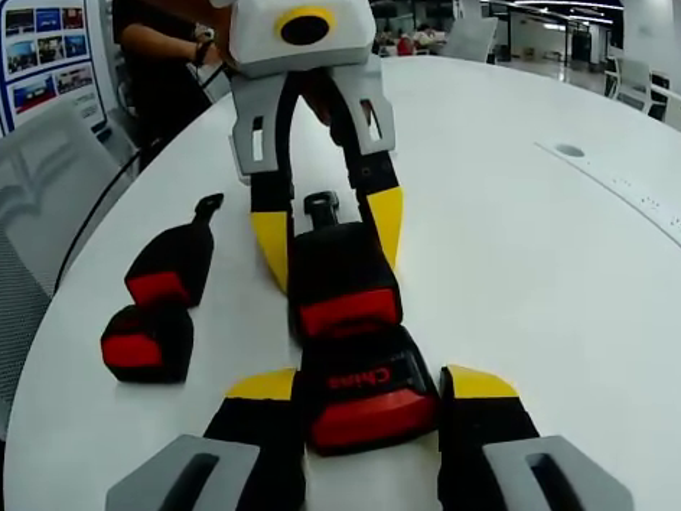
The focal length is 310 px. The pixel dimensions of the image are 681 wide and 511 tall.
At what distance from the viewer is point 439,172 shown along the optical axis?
0.886 feet

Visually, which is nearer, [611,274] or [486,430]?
[486,430]

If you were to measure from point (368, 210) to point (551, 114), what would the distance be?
48.1 centimetres

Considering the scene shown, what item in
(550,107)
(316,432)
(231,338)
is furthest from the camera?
(550,107)

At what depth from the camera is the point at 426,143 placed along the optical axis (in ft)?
1.091

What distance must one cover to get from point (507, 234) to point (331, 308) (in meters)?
0.136

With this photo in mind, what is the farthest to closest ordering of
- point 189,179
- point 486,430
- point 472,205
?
point 189,179, point 472,205, point 486,430

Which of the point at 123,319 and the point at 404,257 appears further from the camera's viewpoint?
the point at 404,257

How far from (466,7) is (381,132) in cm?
697.0

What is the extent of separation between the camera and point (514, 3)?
12.670ft

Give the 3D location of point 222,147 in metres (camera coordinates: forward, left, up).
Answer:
(0.447, 0.193, 0.171)

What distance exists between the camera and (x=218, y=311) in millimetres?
174

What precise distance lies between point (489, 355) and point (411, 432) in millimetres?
55

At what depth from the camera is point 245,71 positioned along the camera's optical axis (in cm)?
13.3

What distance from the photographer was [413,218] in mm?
218

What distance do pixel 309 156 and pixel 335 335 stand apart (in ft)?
0.880

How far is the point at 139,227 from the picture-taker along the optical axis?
282mm

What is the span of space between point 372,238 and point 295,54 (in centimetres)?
10.3

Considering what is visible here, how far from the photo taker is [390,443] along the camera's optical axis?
3.93 inches

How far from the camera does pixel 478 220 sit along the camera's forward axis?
205 mm

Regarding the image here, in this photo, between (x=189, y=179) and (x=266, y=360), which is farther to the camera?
(x=189, y=179)

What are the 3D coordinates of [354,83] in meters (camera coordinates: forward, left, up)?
(0.157, -0.007, 0.100)

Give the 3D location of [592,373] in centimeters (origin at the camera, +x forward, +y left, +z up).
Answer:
(10.0, -11.8, -5.9)
